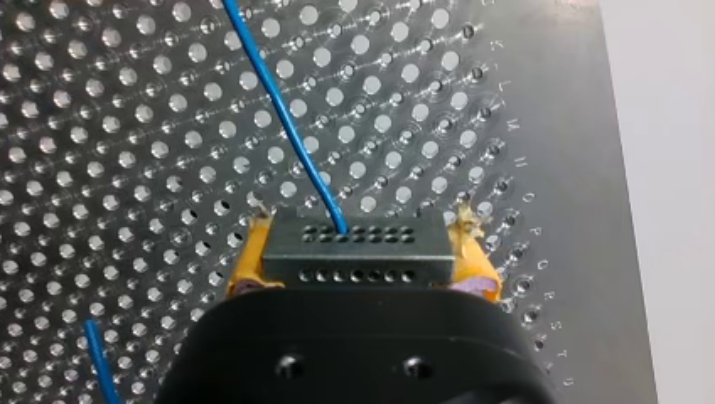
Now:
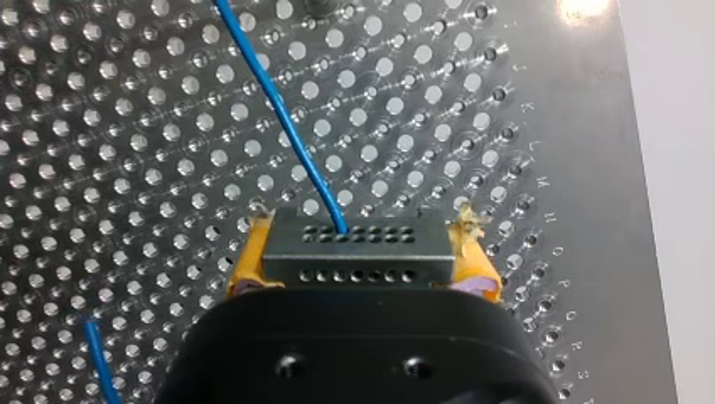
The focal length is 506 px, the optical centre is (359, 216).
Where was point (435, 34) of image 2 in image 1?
[411, 12]
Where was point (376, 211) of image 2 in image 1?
[354, 193]
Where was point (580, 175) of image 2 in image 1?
[558, 155]
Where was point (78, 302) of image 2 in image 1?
[54, 288]
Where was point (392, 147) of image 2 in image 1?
[369, 127]
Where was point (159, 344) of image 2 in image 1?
[138, 329]
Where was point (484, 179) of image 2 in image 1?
[462, 159]
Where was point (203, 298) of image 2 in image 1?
[180, 283]
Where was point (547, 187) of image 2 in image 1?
[525, 167]
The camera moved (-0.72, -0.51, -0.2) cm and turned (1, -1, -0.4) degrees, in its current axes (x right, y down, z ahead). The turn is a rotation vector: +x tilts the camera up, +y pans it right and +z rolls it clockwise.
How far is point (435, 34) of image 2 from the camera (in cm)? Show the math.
Same point in image 1: (411, 12)
Lens distortion: small
With the camera's turn undone = (411, 12) rotated by (-1, 1, 0.4) degrees = (421, 22)
Parallax in x = 421 - 435 = -14 px
Pixels from centre = 421 - 359 = 62 px
Depth = (focal length × move right - pixels from centre × move ahead) / parallax = (506 × (-0.72) - 62 × (-0.2)) / (-14) = (-364.32 - (-12.4)) / (-14) = -351.92 / (-14) = 25.1 cm
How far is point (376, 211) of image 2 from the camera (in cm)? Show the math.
Same point in image 1: (354, 193)
Lens distortion: small
With the camera's turn undone = (354, 193) rotated by (-1, 1, 0.4) degrees = (363, 202)
Parallax in x = 363 - 376 = -13 px
Pixels from centre = 363 - 359 = 4 px
Depth = (focal length × move right - pixels from centre × move ahead) / parallax = (506 × (-0.72) - 4 × (-0.2)) / (-13) = (-364.32 - (-0.8)) / (-13) = -363.52 / (-13) = 28.0 cm
